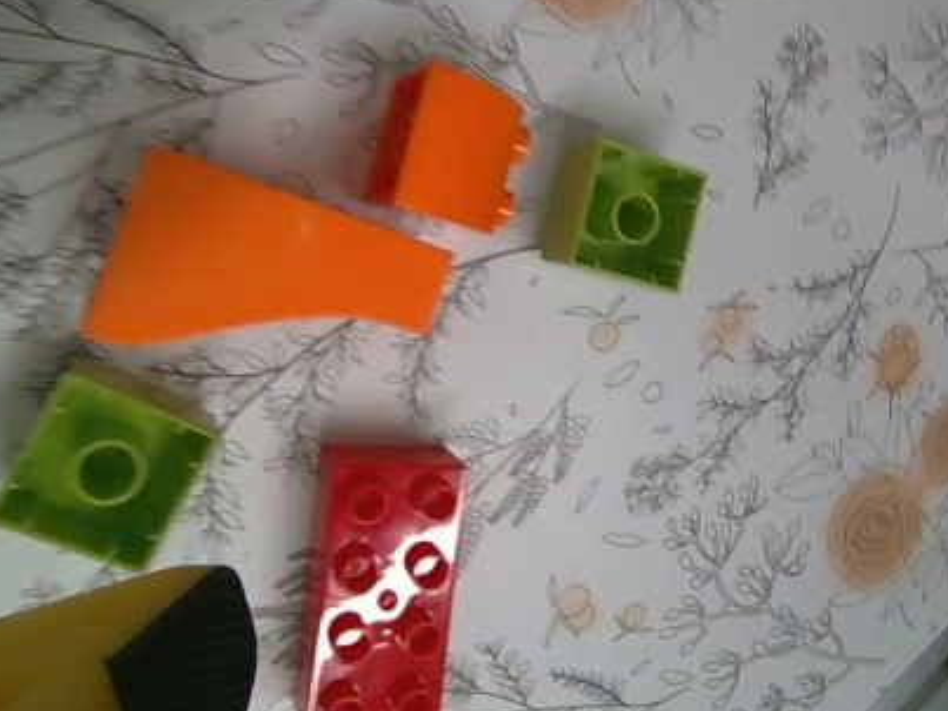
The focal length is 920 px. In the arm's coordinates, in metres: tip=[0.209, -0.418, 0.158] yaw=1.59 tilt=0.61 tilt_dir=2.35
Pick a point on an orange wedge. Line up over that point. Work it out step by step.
Orange wedge: pixel (257, 276)
Going straight down, the gripper lands at: (340, 392)
Gap right in the image ≈ -0.021 m
Gap up in the image ≈ 0.030 m
Image right, in the arm's axes = (cos(yaw), sin(yaw)) = (cos(1.59), sin(1.59)) = (-0.019, 1.000)
Image up, in the arm's axes = (-sin(yaw), cos(yaw)) = (-1.000, -0.019)
Move = gap right · image right + gap up · image up = -0.021 · (-0.019, 1.000) + 0.030 · (-1.000, -0.019) = (-0.030, -0.022) m
Target = tip + move = (0.209, -0.418) + (-0.030, -0.022) = (0.179, -0.440) m
Length of the move = √((-0.030)² + (-0.022)²) = 0.037 m
Lined up before moving (within 0.02 m)? 0.037 ≥ 0.02, so no
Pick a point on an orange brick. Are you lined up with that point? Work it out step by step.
Orange brick: pixel (448, 142)
Going straight down, the gripper lands at: (340, 392)
Gap right in the image ≈ 0.018 m
Gap up in the image ≈ 0.058 m
Image right, in the arm's axes = (cos(yaw), sin(yaw)) = (cos(1.59), sin(1.59)) = (-0.019, 1.000)
Image up, in the arm's axes = (-sin(yaw), cos(yaw)) = (-1.000, -0.019)
Move = gap right · image right + gap up · image up = 0.018 · (-0.019, 1.000) + 0.058 · (-1.000, -0.019) = (-0.058, 0.017) m
Target = tip + move = (0.209, -0.418) + (-0.058, 0.017) = (0.151, -0.401) m
Length of the move = √((-0.058)² + 0.017²) = 0.060 m
Lined up (within 0.02 m)? 0.060 ≥ 0.02, so no
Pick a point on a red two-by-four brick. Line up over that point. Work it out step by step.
Red two-by-four brick: pixel (384, 587)
Going straight down, the gripper lands at: (340, 392)
Gap right in the image ≈ 0.004 m
Gap up in the image ≈ -0.042 m
Image right, in the arm's axes = (cos(yaw), sin(yaw)) = (cos(1.59), sin(1.59)) = (-0.019, 1.000)
Image up, in the arm's axes = (-sin(yaw), cos(yaw)) = (-1.000, -0.019)
Move = gap right · image right + gap up · image up = 0.004 · (-0.019, 1.000) + (-0.042) · (-1.000, -0.019) = (0.042, 0.005) m
Target = tip + move = (0.209, -0.418) + (0.042, 0.005) = (0.251, -0.413) m
Length of the move = √(0.042² + 0.005²) = 0.042 m
Lined up before moving (within 0.02 m)? 0.042 ≥ 0.02, so no
